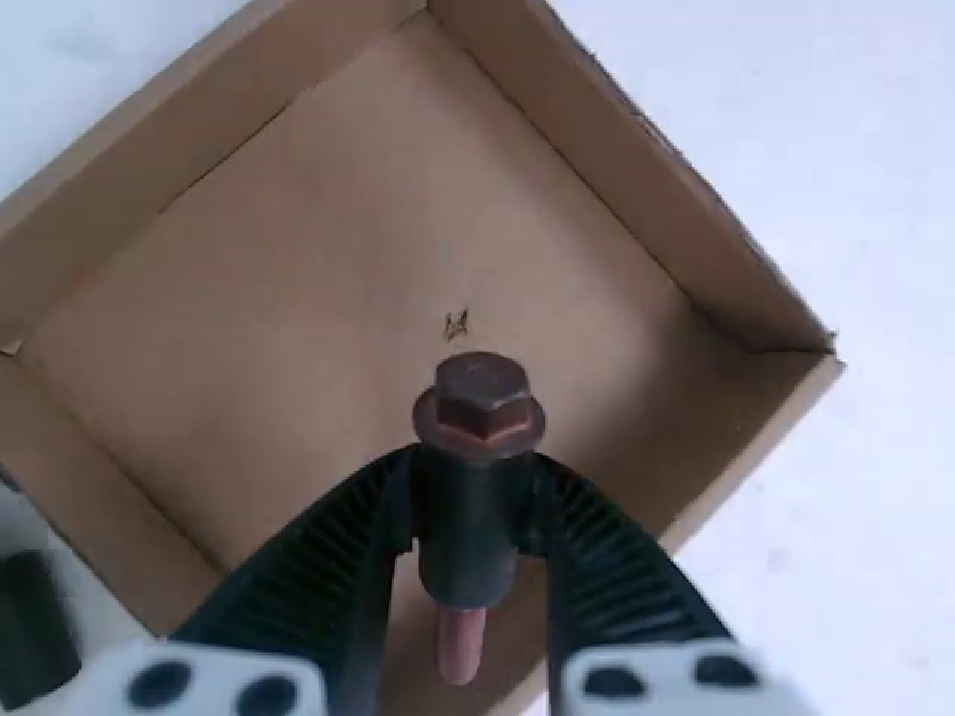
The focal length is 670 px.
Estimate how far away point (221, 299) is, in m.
0.19
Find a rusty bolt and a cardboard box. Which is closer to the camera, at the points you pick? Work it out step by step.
Rusty bolt: at (478, 404), depth ~ 9.9 cm
Cardboard box: at (300, 285), depth ~ 19.7 cm
Depths: 9.9 < 19.7
Answer: rusty bolt
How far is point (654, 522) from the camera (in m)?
0.17
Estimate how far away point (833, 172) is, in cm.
22.7
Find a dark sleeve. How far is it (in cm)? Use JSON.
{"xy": [466, 545], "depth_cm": 11.4}
